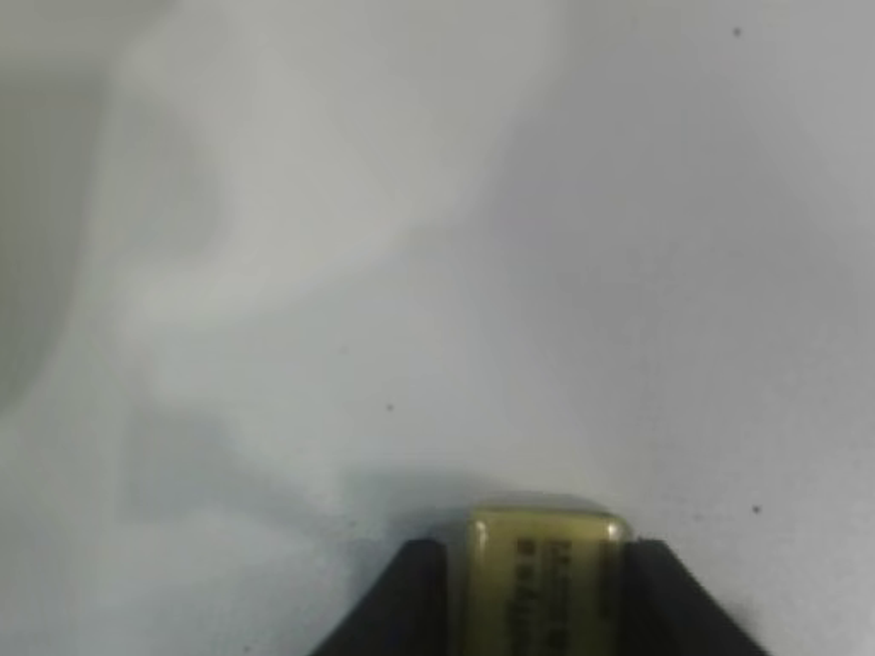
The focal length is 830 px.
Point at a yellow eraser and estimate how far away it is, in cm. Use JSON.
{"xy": [542, 597], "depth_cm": 11.1}
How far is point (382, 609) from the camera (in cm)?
9.7
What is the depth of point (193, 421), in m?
0.125
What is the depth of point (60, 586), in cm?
12.4
